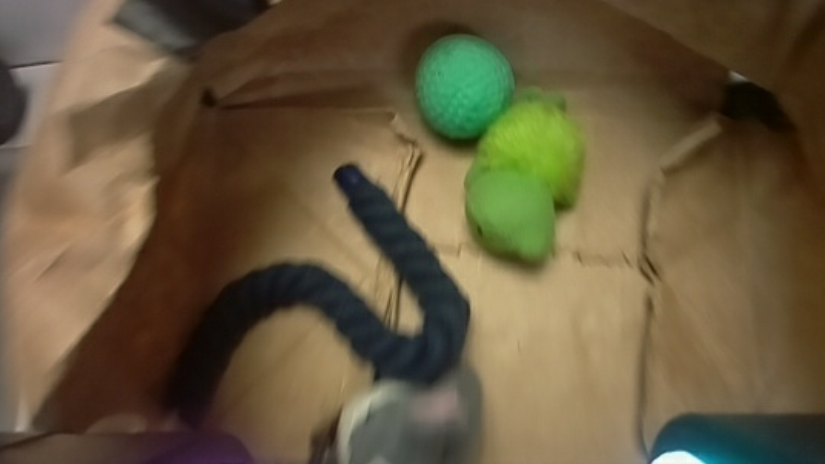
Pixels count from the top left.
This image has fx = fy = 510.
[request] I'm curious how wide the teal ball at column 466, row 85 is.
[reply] 4.1 centimeters.
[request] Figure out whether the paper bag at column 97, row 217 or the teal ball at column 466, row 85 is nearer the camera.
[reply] The paper bag.
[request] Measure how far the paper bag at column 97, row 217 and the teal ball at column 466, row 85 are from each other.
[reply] 13.9 centimeters.
